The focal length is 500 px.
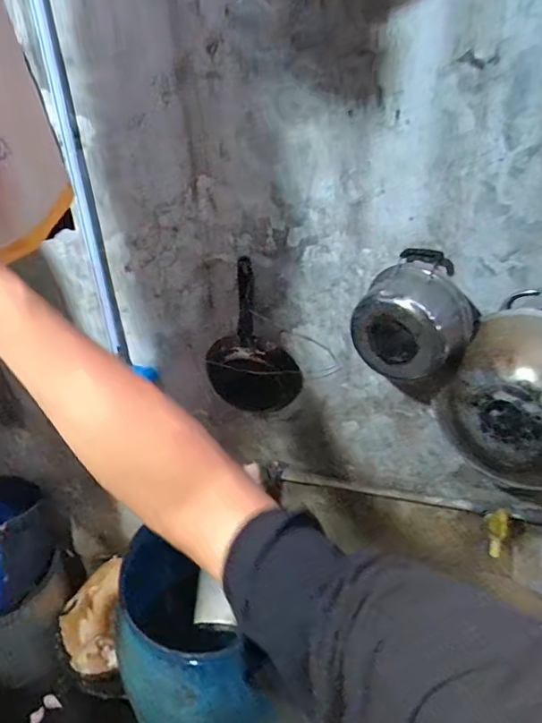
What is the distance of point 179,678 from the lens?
1019mm

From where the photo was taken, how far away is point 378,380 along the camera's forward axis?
41.97 inches

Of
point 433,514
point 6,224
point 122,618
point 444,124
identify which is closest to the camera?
point 6,224

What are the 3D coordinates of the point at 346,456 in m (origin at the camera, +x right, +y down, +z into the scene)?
(0.183, 0.230, 1.220)

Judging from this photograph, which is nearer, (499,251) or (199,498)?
(199,498)

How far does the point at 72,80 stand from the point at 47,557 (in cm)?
145.4

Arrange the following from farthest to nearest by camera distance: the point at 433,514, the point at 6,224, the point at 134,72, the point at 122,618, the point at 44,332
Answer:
1. the point at 433,514
2. the point at 122,618
3. the point at 134,72
4. the point at 6,224
5. the point at 44,332

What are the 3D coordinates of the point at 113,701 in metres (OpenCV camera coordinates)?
(-0.495, 1.065, 1.581)

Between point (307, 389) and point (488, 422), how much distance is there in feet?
1.368

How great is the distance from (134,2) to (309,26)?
11.44 inches

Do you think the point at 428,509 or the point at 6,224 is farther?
the point at 428,509

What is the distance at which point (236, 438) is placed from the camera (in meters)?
1.283

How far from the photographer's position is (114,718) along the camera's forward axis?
61.82 inches

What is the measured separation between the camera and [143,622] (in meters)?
1.121

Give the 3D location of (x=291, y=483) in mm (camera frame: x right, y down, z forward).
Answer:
(52, 313, 1291)

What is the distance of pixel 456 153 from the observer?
0.772 meters

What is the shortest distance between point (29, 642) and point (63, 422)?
1.568 m

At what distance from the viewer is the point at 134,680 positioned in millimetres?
1074

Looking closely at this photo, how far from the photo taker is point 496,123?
74.3cm

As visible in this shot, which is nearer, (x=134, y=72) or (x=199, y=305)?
(x=134, y=72)

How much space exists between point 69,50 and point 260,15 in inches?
13.78

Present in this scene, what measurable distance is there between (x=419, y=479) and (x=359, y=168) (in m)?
0.719

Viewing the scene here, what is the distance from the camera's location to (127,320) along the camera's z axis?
1151mm
